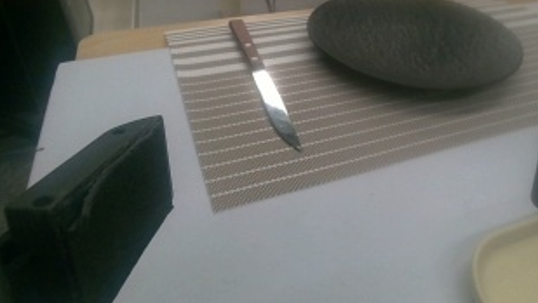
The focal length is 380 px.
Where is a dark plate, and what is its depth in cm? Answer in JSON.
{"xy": [413, 39], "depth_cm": 39.6}
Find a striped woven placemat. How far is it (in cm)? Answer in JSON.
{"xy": [371, 124], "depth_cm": 29.5}
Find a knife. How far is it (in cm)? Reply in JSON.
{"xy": [277, 112], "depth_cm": 29.7}
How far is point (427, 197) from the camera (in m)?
0.24
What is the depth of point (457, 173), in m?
0.26
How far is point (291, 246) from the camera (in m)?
0.21
